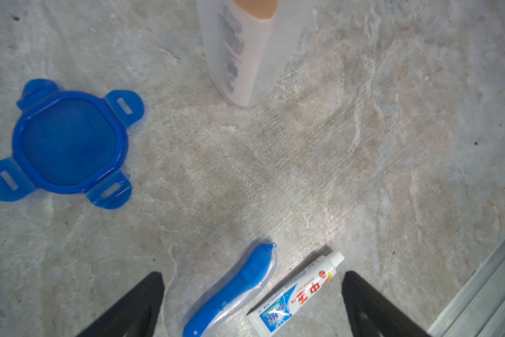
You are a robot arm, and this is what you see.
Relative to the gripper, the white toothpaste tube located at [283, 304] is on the right.
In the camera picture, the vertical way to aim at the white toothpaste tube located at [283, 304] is down.
